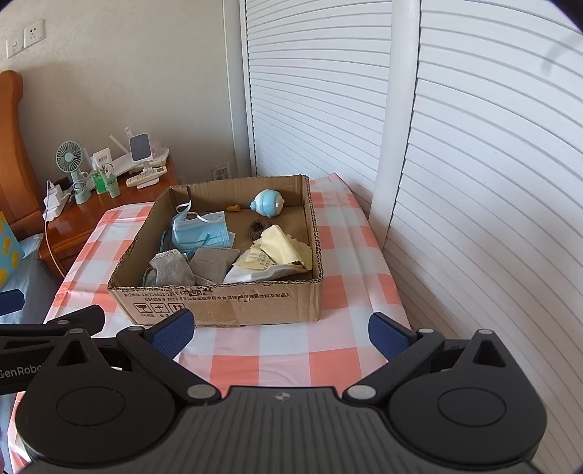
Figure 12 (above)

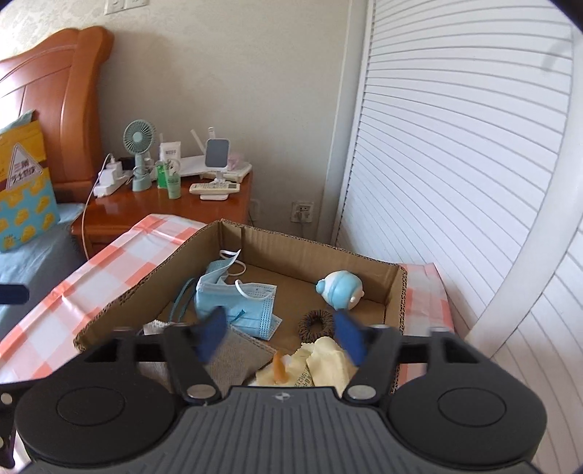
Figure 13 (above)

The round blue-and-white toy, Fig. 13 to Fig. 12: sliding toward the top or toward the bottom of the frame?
toward the top
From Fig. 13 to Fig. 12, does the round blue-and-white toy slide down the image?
no
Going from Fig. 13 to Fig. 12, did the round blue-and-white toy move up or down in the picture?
up
